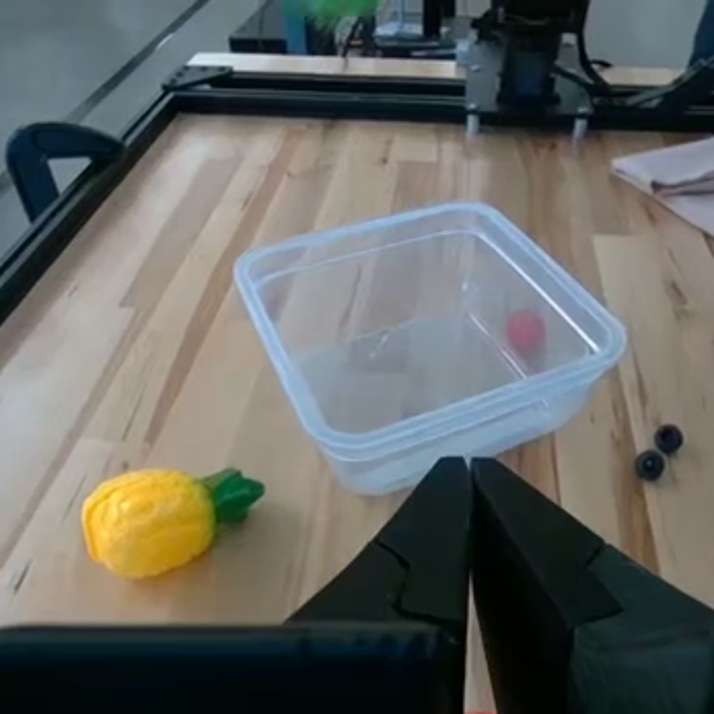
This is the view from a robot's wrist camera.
Looking through the gripper camera, what's the vertical distance between the gripper's aim line and the yellow fruit? A rough figure will do.
Looks like 10 centimetres down.
Estimate the left/right move needed to align the gripper with the yellow fruit. A rough figure will do.
13 centimetres left or so.
